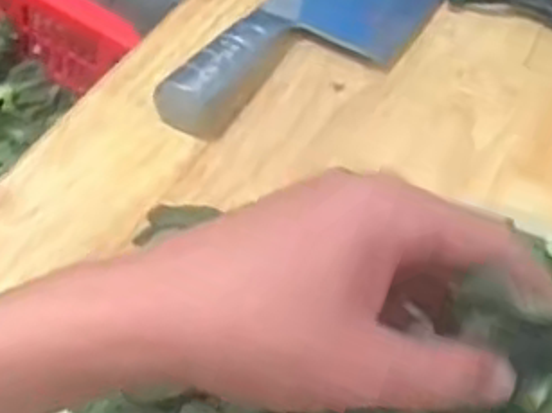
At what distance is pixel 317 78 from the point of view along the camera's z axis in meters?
0.618

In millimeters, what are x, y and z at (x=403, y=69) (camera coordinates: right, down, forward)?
(81, -87, 635)

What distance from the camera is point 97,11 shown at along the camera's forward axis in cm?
96.7

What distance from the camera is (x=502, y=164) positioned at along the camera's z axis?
58.1cm

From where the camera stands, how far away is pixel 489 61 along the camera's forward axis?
25.53 inches

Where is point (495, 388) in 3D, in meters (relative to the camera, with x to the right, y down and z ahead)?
(0.073, 0.061, 0.339)

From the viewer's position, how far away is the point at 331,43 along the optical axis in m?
0.635

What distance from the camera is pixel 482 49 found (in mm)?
656

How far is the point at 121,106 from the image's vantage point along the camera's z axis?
22.91 inches

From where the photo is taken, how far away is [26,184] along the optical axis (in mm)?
538

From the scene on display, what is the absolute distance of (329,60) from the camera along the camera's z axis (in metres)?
0.634

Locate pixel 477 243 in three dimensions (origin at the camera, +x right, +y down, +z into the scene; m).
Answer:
(0.066, 0.012, 0.332)
